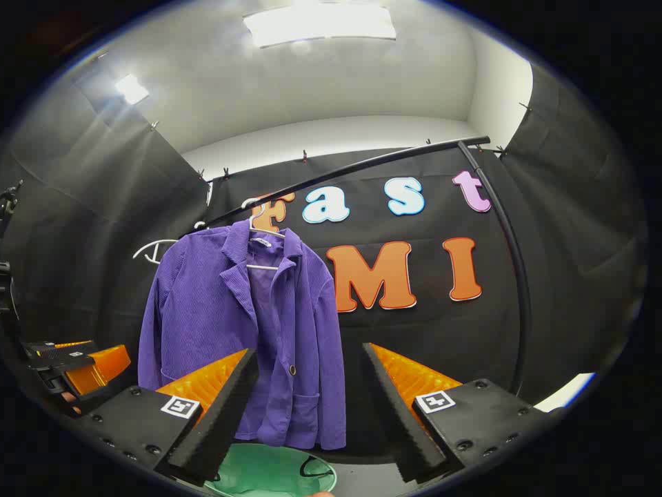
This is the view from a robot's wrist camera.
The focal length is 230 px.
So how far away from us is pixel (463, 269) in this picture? about 88.5 cm
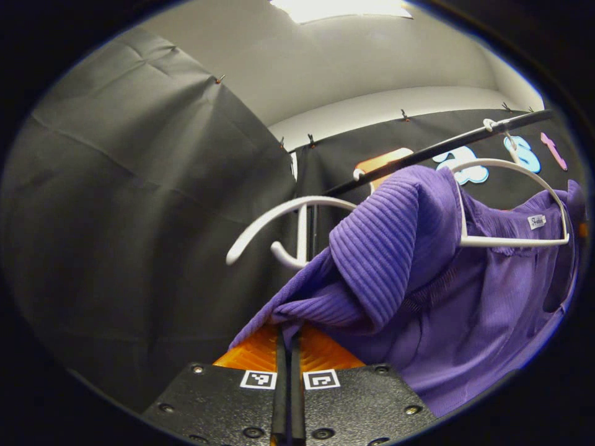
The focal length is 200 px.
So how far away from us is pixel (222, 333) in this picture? about 36.2 cm
